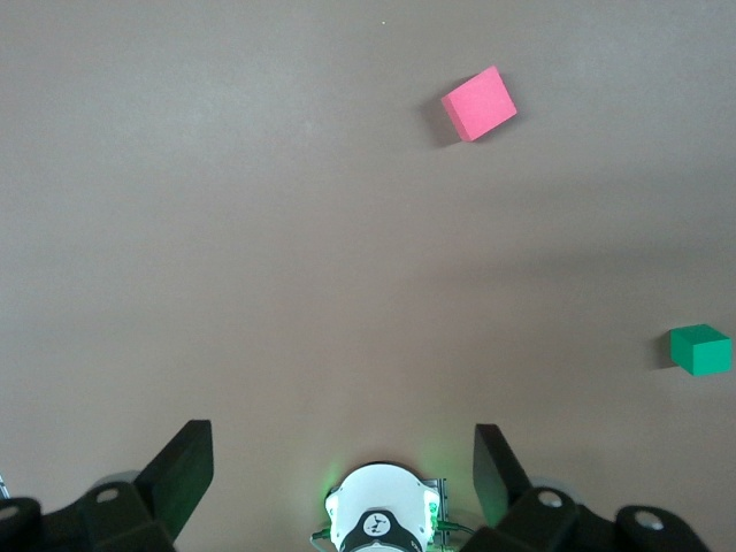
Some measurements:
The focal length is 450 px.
[request] Find the distance between the green cube at (700, 349) and the camera.
A. 115.2 centimetres
B. 30.9 centimetres
C. 59.7 centimetres
D. 16.0 centimetres
[reply] C.
[request] Which is at a greater distance from the camera, the surface at (101, 419) or the red cube at (480, 102)?
A. the surface at (101, 419)
B. the red cube at (480, 102)
[reply] A.
[request] distance camera the surface at (87, 106)
A. 57.3 centimetres
B. 27.0 centimetres
C. 12.8 centimetres
[reply] A.
[request] What's the range from the camera to the surface at (323, 431)?
A. 71.4 centimetres
B. 127.9 centimetres
C. 39.9 centimetres
[reply] A.
[request] I'm wondering how far the surface at (273, 63) is from the red cube at (480, 102).
A. 3.7 centimetres
B. 25.9 centimetres
C. 7.0 centimetres
D. 13.5 centimetres
[reply] B.
[request] Is the surface at (546, 153) less than 30 centimetres out from the lens?
A. Yes
B. No
[reply] B.
[request] Guess how far the surface at (370, 52) is from the lens.
A. 54.3 centimetres
B. 28.0 centimetres
[reply] A.
[request] Is the surface at (260, 181) in excess of 40 centimetres from the lens?
A. No
B. Yes
[reply] B.
